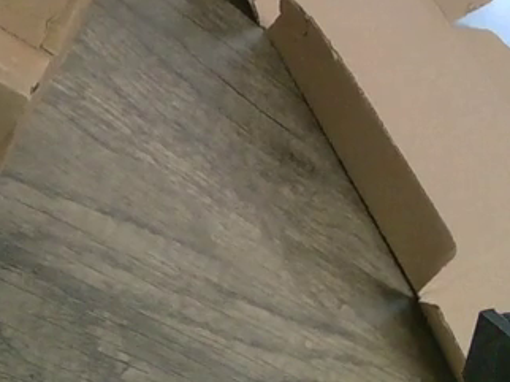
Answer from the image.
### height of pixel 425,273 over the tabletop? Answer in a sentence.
Pixel 425,273 is 1.7 centimeters above the tabletop.

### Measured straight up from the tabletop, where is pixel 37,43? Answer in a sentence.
Pixel 37,43 is 5.8 centimeters above the tabletop.

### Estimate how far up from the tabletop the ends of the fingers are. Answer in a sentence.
To bring its tips level with the tabletop, the hand must descend 12.7 centimeters.

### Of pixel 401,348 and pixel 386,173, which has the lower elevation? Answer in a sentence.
Of pixel 401,348 and pixel 386,173, pixel 401,348 is lower.

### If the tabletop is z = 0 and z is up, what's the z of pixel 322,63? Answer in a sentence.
Relative to the tabletop, the height of pixel 322,63 is 2.9 centimeters.

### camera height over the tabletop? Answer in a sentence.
The camera is 20.9 centimeters above the tabletop.

